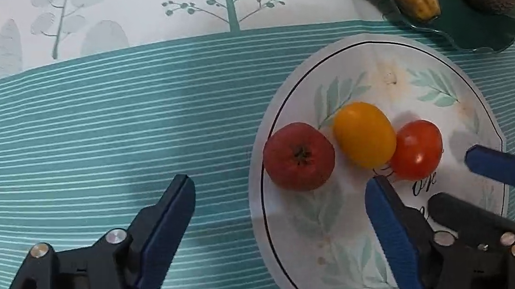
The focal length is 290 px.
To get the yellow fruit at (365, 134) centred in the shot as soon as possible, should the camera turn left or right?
Right
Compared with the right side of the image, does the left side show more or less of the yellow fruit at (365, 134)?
Less
